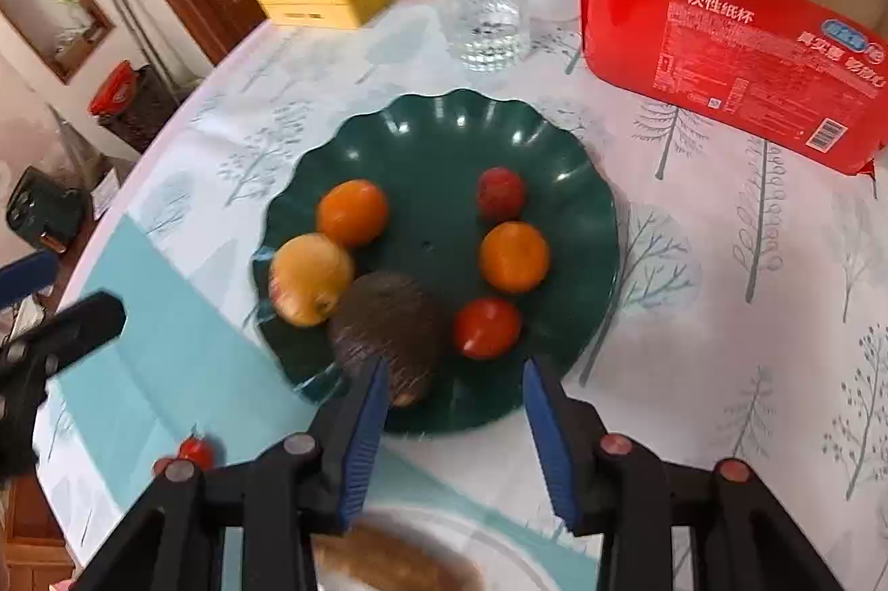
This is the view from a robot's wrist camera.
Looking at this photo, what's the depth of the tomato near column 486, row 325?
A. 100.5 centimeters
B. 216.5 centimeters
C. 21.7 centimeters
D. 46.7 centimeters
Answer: C.
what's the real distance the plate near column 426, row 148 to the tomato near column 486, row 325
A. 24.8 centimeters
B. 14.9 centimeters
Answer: B.
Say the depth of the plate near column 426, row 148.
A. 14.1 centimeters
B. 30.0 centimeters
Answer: B.
